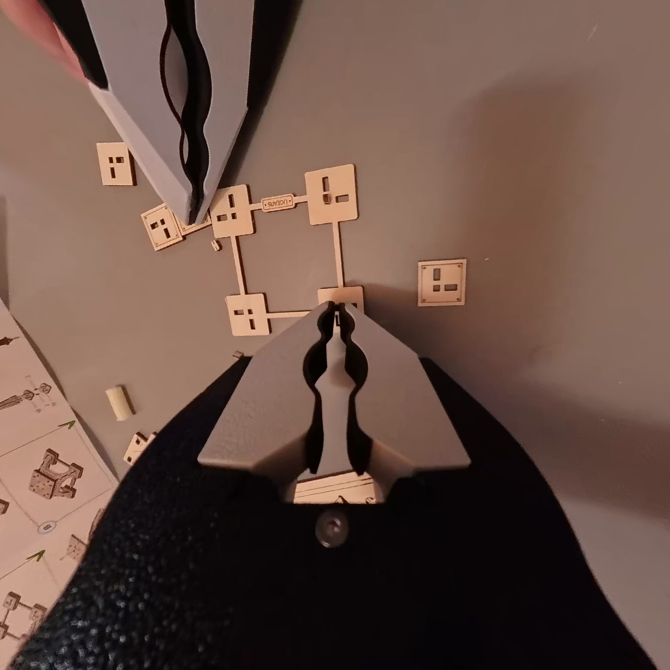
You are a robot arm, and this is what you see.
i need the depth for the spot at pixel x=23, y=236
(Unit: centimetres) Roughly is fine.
20cm

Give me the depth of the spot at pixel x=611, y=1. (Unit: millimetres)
104mm

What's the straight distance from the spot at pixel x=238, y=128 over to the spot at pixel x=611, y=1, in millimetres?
154mm

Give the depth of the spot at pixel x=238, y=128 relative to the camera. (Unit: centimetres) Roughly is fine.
14cm

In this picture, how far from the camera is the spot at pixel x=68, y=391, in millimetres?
233mm

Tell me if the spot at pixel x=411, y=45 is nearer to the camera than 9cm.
no

